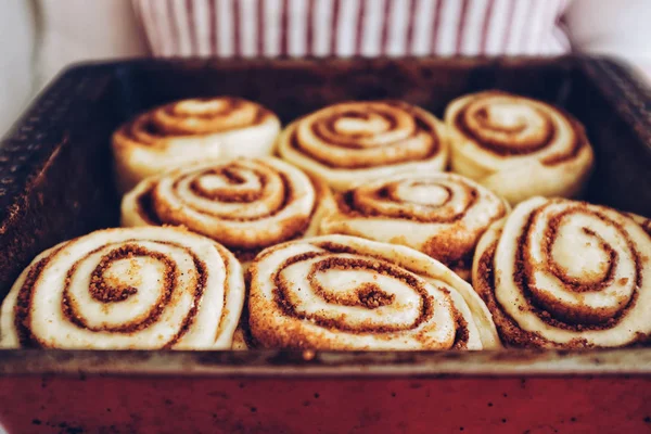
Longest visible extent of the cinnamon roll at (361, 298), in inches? 3.1
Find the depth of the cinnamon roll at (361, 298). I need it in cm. 28.7
